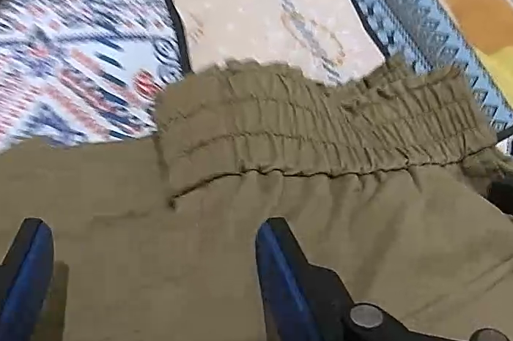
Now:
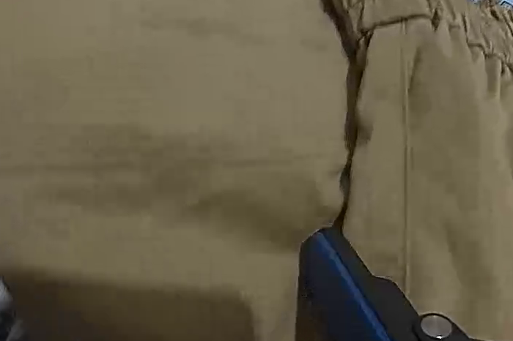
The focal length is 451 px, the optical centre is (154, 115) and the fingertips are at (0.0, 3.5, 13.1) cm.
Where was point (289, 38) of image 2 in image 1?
[107, 217]
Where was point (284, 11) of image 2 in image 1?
[108, 183]
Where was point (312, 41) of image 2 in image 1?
[133, 211]
